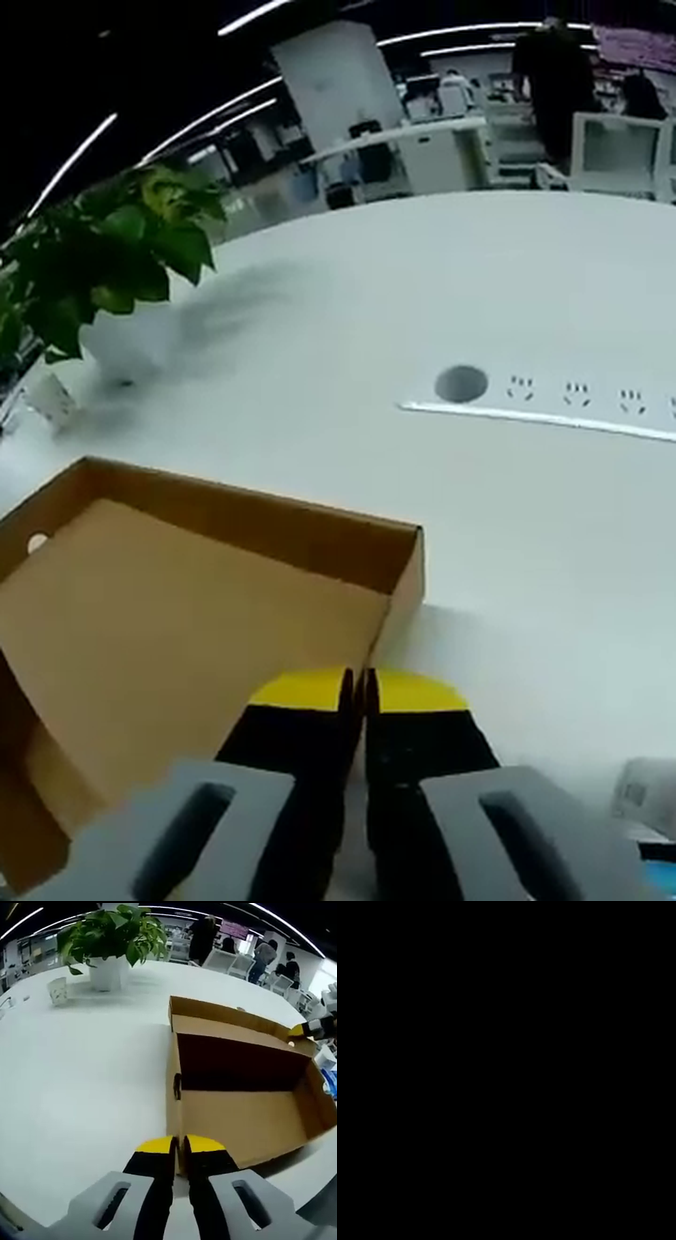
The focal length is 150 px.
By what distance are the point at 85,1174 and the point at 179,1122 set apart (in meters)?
0.152

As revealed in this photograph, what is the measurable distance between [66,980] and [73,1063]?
23.56 inches

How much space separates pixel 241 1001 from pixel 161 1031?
43.2 cm

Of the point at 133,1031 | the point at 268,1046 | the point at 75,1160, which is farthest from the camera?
the point at 133,1031

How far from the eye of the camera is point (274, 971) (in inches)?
80.23

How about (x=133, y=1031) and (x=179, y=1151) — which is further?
(x=133, y=1031)

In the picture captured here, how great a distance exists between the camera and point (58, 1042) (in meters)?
0.269

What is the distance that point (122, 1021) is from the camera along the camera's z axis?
1.086 ft

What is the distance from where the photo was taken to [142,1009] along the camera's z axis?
372 millimetres

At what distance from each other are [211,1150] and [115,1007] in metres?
0.396

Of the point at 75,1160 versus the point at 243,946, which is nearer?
the point at 75,1160

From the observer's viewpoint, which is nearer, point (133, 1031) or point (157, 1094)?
point (157, 1094)

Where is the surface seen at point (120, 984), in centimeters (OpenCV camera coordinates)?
(-16.6, -28.9, 43.1)

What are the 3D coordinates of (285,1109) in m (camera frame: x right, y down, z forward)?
(0.225, 0.078, 0.225)

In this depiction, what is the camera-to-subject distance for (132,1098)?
0.220 m

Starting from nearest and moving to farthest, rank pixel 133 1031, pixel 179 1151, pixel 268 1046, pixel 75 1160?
pixel 179 1151, pixel 75 1160, pixel 268 1046, pixel 133 1031

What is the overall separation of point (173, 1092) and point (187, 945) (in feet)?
10.216

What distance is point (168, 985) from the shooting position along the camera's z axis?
508mm

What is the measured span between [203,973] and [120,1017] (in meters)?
0.666

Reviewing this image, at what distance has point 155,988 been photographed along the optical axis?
18.67 inches

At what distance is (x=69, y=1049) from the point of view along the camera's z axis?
0.260 metres

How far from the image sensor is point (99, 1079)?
230 mm

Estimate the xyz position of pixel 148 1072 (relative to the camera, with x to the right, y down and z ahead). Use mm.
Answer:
(-33, 2, 252)
